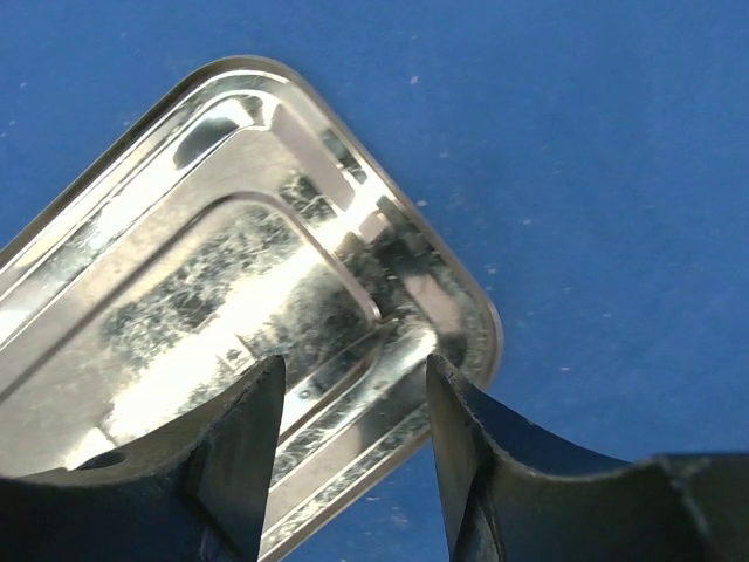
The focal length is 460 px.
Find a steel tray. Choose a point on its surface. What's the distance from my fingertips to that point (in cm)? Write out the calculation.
Where the fingertips would meet: at (356, 360), depth ≈ 14.8 cm
Steel tray: at (235, 234), depth ≈ 17.9 cm
Ahead = object depth − fingertip depth = 17.9 − 14.8 = 3.1 cm
Right of the fingertips ≈ -4.9 cm
Down from the fingertips ≈ -4.4 cm
Straight-line distance = √(ahead² + right² + down²) = √(3.1² + (-4.9)² + (-4.4)²) = 7.3 cm
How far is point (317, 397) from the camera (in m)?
0.188
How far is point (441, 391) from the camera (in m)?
0.114
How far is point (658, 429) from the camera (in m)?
0.192
